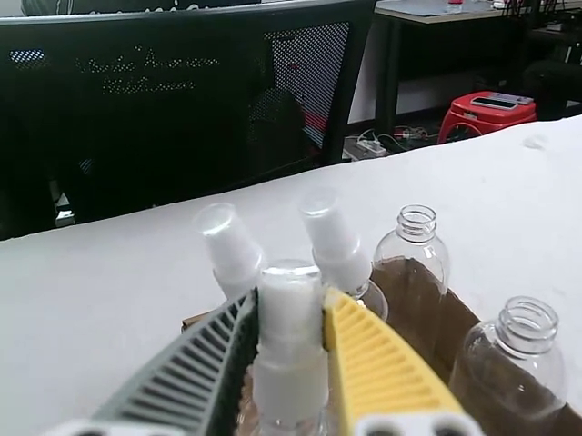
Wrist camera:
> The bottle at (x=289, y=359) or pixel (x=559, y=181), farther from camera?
That's pixel (x=559, y=181).
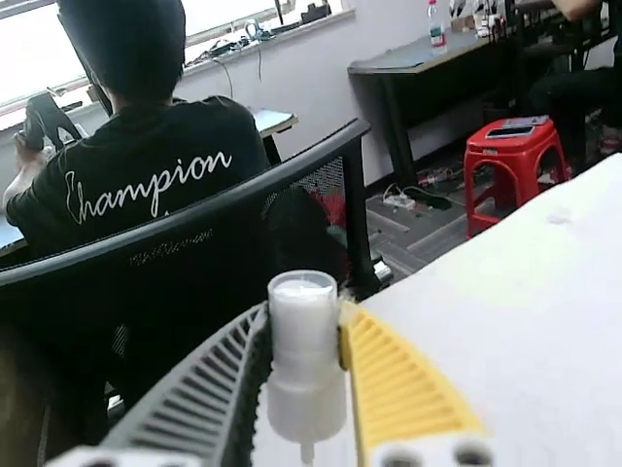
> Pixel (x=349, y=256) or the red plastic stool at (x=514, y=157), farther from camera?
That's the red plastic stool at (x=514, y=157).
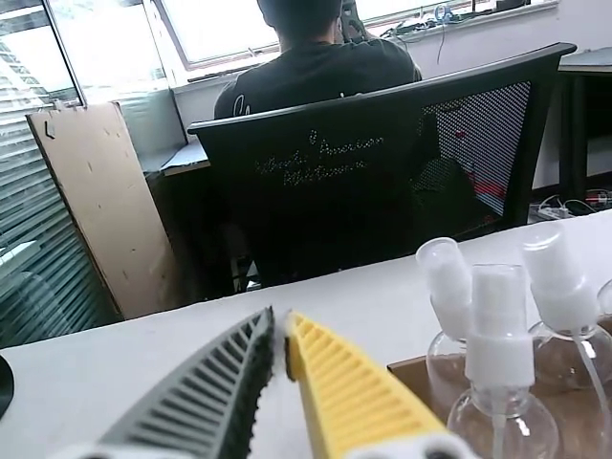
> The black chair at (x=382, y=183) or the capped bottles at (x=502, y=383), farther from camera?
That's the black chair.
